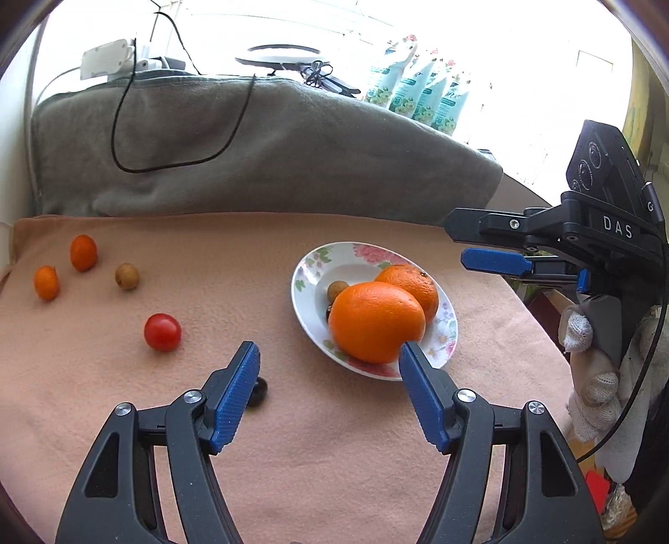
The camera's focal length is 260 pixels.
From this vantage point, how far off is the surface at (133, 324)? Roughly is fine.

18 cm

I need to know which is nearer the camera, the surface at (187, 170) or the dark fruit located at (260, 391).

the dark fruit located at (260, 391)

camera to the surface at (394, 81) distance pls
Roughly is fine.

40 cm

